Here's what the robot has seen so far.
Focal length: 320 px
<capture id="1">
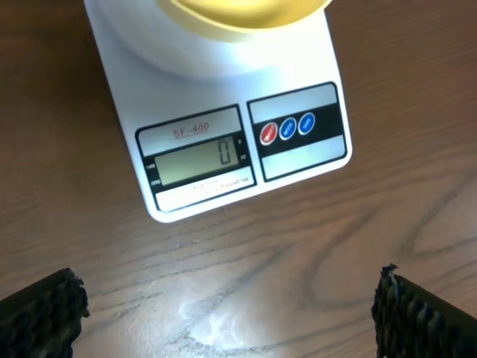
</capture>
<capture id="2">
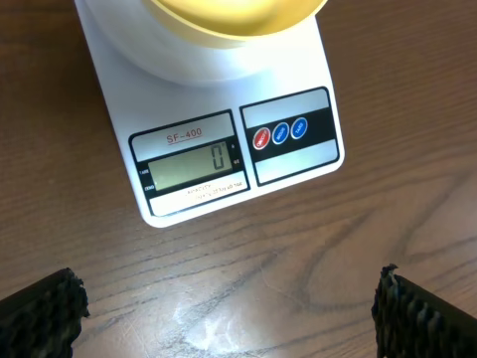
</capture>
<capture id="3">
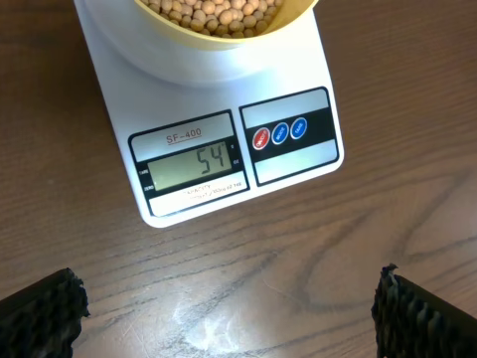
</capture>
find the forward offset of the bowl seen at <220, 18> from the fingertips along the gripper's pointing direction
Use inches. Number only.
5.0
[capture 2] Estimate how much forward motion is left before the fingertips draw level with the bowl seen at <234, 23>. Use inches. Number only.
5.4
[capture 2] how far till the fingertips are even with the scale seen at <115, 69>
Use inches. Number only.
5.0
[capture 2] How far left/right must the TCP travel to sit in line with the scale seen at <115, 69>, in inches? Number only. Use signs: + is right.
-2.7
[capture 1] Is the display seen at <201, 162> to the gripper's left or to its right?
left
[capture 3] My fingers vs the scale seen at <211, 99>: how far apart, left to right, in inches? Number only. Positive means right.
-0.5
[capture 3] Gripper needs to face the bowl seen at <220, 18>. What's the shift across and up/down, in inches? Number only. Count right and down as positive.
-0.2, -2.9
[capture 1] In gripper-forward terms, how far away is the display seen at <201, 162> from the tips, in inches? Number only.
4.7
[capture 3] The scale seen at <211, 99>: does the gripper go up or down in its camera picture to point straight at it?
up
